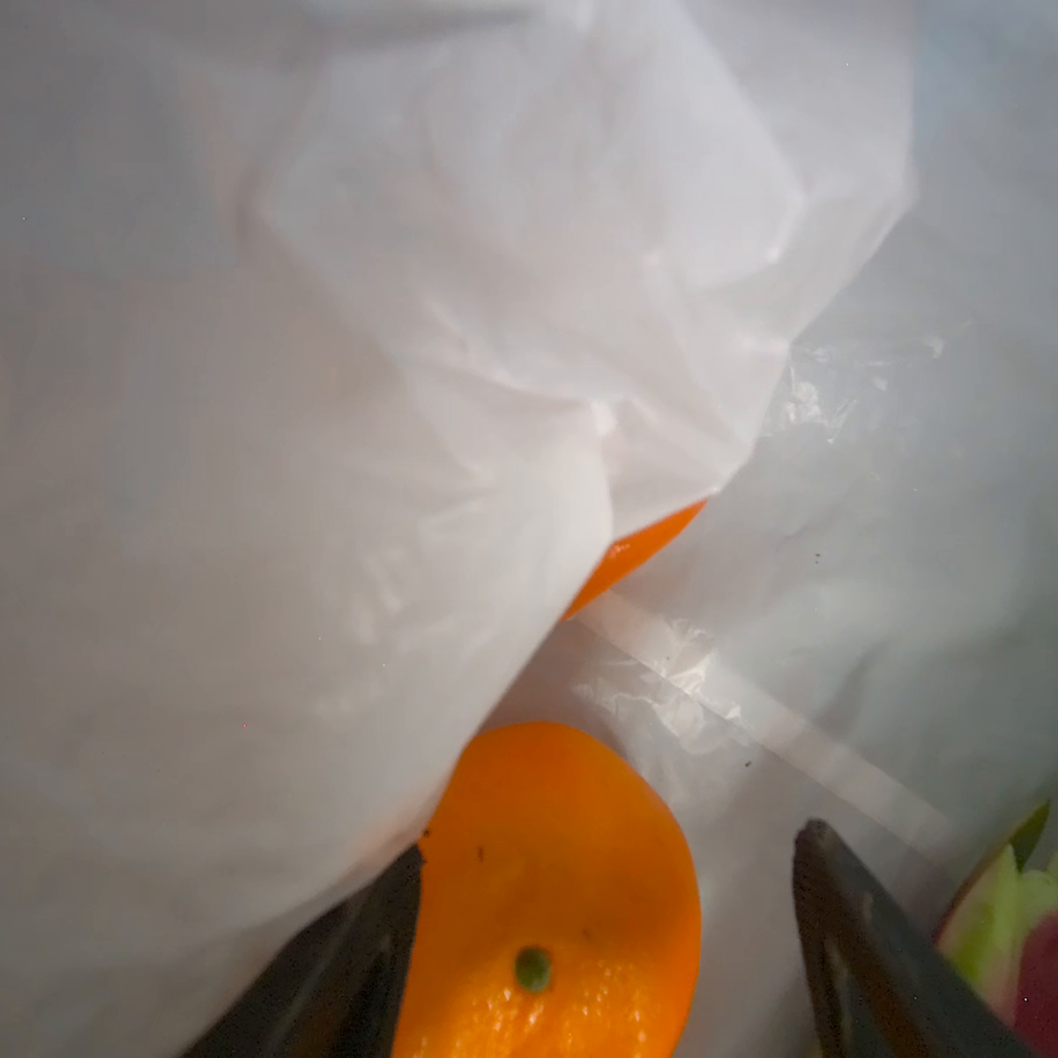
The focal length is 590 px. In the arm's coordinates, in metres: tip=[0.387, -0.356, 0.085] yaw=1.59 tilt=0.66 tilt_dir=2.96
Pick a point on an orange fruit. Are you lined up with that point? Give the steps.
Orange fruit: pixel (555, 949)
Where the gripper would land if lowered straight down: (585, 816)
Offset right in the picture ~ -0.006 m
Offset up in the picture ~ -0.021 m
Picture right, in the arm's axes = (cos(yaw), sin(yaw)) = (cos(1.59), sin(1.59)) = (-0.019, 1.000)
Picture up, in the arm's axes = (-sin(yaw), cos(yaw)) = (-1.000, -0.019)
Move = offset right * picture right + offset up * picture up = -0.006 * (-0.019, 1.000) + (-0.021) * (-1.000, -0.019) = (0.021, -0.006) m
Target = tip + move = (0.387, -0.356) + (0.021, -0.006) = (0.408, -0.362) m
Length of the move = sqrt(0.021**2 + (-0.006)**2) = 0.022 m
Lined up (within 0.02 m)? 0.022 >= 0.02, so no
